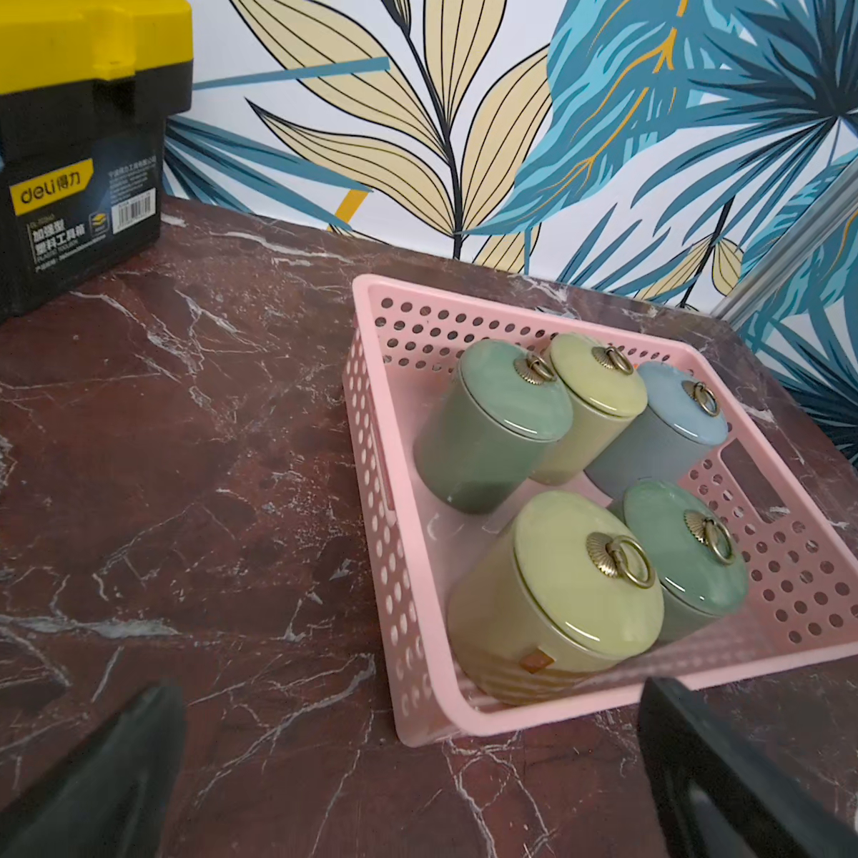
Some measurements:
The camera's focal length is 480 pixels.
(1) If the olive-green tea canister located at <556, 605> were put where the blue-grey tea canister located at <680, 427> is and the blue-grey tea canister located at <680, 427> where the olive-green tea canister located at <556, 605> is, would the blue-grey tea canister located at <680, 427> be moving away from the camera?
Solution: No.
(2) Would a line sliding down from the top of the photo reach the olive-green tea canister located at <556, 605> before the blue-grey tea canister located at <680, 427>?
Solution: No.
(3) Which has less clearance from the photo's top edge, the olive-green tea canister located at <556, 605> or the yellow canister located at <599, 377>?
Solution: The yellow canister.
